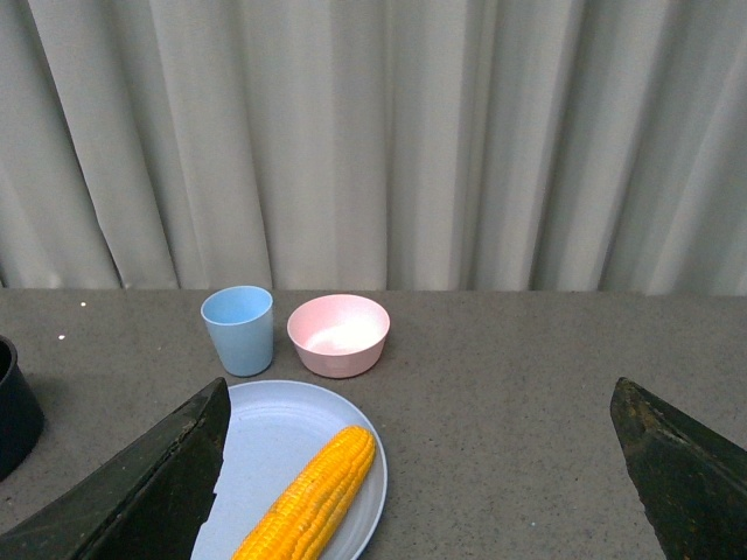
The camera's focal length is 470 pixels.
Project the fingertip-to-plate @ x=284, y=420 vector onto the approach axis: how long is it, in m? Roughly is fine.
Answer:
about 0.26 metres
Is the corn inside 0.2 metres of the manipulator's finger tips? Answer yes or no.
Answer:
no
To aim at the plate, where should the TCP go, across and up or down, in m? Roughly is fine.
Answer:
left: 0.10 metres, down: 0.28 metres
